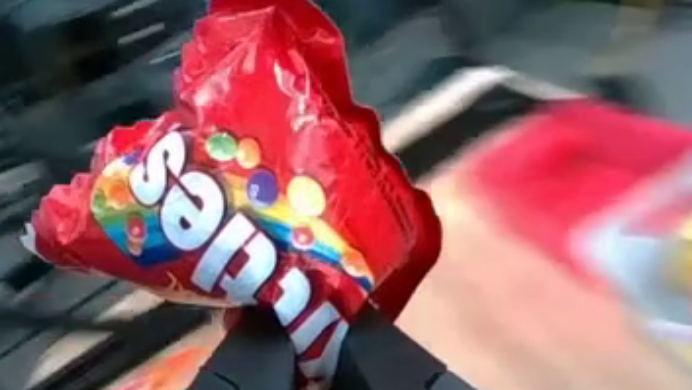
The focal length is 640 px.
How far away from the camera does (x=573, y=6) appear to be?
118.47 inches

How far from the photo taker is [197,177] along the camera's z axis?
9.6 centimetres

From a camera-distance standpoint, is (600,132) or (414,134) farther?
(414,134)

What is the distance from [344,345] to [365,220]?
2.4 centimetres

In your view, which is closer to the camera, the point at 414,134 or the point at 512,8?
the point at 414,134

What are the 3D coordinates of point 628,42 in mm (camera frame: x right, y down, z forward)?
(1023, -562, 2512)

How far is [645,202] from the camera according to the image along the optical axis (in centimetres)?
44.8

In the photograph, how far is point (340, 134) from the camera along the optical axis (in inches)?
4.06

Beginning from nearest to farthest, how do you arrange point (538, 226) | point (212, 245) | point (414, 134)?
point (212, 245) < point (538, 226) < point (414, 134)

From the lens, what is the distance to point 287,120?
3.99 inches

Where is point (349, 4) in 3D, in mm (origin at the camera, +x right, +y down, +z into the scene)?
(8, -1101, 3742)

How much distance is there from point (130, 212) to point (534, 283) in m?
0.494

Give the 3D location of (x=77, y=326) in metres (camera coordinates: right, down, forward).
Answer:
(-0.314, 0.154, 0.704)

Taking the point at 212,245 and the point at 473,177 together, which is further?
the point at 473,177

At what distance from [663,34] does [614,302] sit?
2.248 m

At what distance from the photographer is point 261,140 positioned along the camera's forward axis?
9.9 cm

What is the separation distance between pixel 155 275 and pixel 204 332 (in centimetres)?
65.5

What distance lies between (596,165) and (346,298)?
0.582 meters

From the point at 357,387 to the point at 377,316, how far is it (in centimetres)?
1.9

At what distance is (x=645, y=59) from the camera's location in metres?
2.354

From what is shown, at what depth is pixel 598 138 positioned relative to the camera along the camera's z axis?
0.609 meters

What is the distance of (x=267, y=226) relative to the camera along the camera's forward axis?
9.6 centimetres

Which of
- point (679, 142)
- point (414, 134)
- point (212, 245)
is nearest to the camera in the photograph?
point (212, 245)
